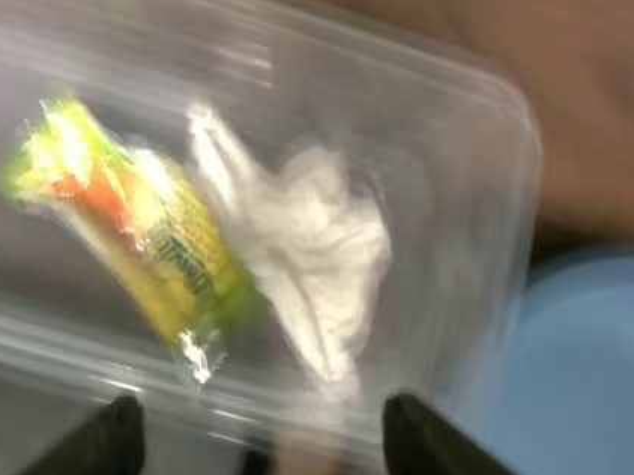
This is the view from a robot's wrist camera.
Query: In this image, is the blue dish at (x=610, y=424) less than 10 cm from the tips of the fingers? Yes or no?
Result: no
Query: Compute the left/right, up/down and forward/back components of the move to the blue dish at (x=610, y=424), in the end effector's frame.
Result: right 19.2 cm; down 13.0 cm; forward 12.3 cm
